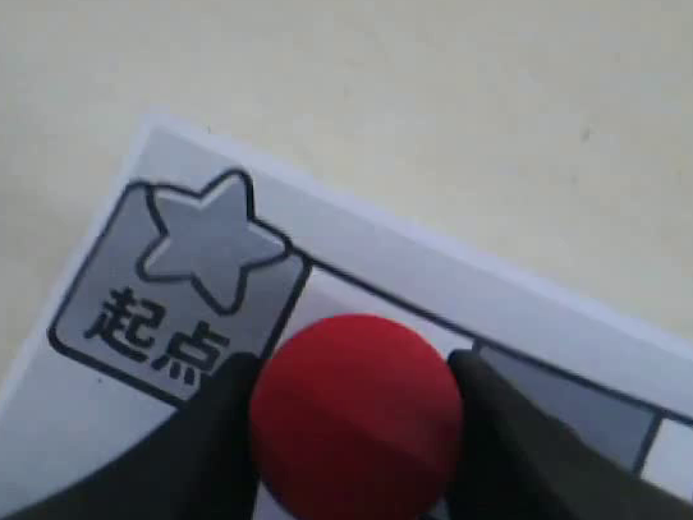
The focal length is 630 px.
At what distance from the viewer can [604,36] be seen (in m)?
0.173

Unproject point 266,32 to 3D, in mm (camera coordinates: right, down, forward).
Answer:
(-22, -63, 173)

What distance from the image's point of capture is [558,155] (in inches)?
6.59

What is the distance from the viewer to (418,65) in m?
0.171

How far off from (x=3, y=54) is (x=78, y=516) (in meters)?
0.152

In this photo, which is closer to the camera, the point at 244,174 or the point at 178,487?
the point at 178,487

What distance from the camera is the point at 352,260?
163mm

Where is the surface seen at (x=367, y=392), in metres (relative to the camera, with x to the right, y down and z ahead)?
(0.003, 0.021, 0.098)

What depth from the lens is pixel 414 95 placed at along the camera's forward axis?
170 millimetres

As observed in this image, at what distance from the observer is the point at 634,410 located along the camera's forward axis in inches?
6.18

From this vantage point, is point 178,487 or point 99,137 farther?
point 99,137

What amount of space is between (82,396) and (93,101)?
0.078 metres

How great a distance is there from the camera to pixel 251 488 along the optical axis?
0.353 ft

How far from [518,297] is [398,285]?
0.030 m

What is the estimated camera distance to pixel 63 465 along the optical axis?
6.11 inches

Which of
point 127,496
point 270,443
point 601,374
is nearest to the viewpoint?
point 127,496

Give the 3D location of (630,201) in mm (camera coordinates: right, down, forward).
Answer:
(73, -15, 165)

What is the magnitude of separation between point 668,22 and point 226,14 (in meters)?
0.120

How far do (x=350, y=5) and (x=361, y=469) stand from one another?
0.129 metres

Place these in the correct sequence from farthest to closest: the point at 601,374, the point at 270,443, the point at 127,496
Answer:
the point at 601,374 > the point at 270,443 > the point at 127,496

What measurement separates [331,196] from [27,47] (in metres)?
0.094

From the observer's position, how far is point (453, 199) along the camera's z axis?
0.165m

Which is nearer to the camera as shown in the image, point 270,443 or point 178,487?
point 178,487
